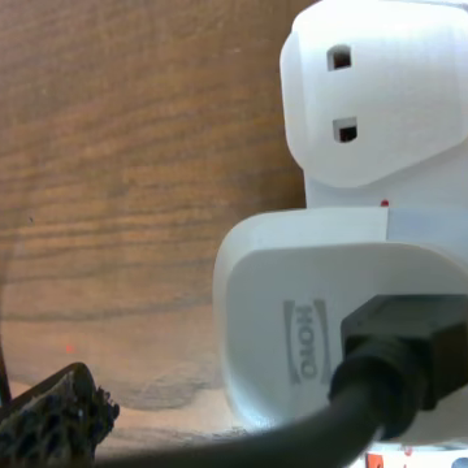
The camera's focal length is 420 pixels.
[request] Estimate the vertical offset, in the gripper's own frame, from the end-effector axis to the white adapter block seen at (308,260).
[reply] You need 33 millimeters up.
[request] Left/right offset of the white adapter block seen at (308,260) with respect to the end effector?
[reply] Roughly 4 millimeters to the right.
